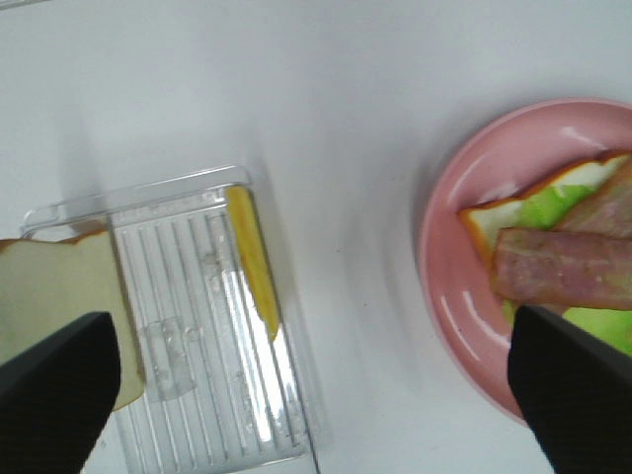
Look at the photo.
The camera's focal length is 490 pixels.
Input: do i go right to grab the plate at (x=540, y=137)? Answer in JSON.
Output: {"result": true}
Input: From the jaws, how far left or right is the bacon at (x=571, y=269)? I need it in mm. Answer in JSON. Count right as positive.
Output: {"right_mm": 154}
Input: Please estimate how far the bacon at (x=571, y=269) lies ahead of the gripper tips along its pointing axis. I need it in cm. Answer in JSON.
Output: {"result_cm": 15.5}
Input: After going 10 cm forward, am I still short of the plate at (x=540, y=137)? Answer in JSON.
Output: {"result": true}
